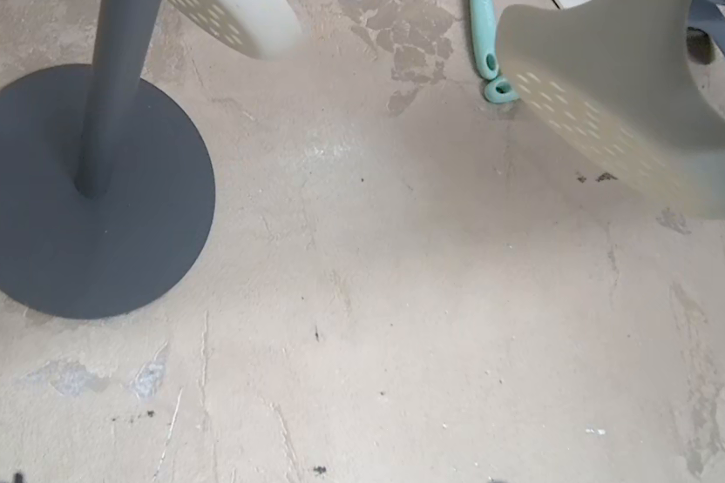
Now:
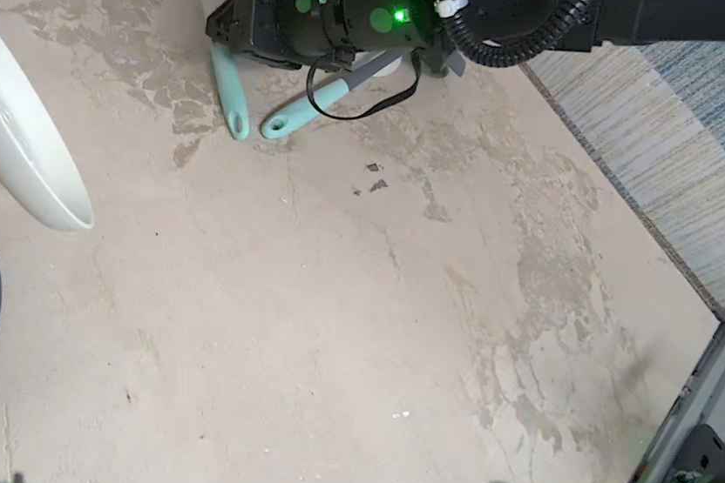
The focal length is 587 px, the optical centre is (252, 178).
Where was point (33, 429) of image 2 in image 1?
[228, 341]
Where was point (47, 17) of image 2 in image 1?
out of view
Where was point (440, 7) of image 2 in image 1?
moved
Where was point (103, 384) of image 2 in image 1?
[295, 315]
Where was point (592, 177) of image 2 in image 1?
out of view
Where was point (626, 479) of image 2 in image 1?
out of view
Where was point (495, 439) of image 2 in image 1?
out of view
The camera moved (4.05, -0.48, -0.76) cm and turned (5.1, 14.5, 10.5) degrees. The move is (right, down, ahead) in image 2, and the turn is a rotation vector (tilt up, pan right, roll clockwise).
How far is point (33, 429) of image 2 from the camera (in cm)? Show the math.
Same point in image 1: (228, 341)
Lens distortion: small, but non-square pixels can throw off triangulation
Estimated depth ≈ 30.0 cm
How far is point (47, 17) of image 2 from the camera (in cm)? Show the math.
Same point in image 1: out of view, so can't triangulate
Estimated depth ≈ 44.2 cm
